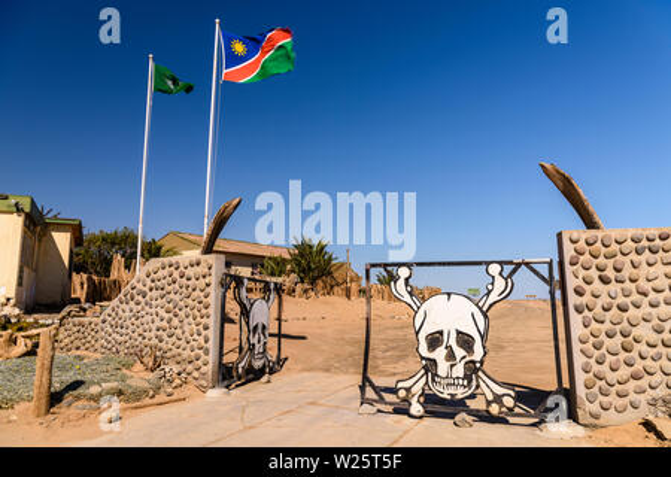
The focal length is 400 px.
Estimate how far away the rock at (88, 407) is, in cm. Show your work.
Endpoints: (74, 406), (98, 406)
Real size ≈ 35.8 cm
Size in the image = 98 - 74 = 24 px
Depth = focal length * real size / size in the image = 400 * 35.8 / 24 = 596.7 cm
